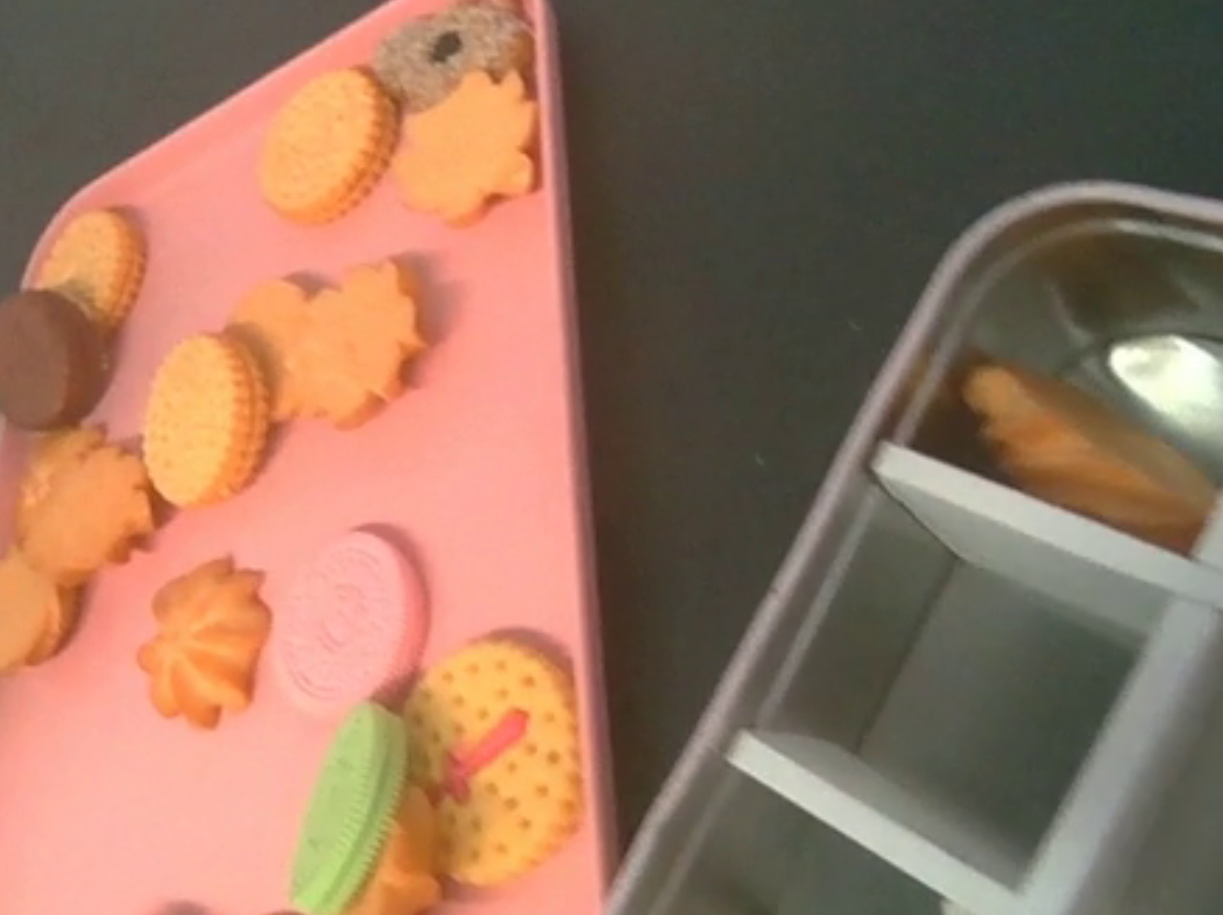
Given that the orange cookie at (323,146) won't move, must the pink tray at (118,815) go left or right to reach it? right
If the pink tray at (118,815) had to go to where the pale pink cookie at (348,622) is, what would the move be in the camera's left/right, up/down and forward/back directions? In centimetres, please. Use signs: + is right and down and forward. 6.4, -5.6, -3.5
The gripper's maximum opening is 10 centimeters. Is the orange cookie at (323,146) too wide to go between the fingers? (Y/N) N
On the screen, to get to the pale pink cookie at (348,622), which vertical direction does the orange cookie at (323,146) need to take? down
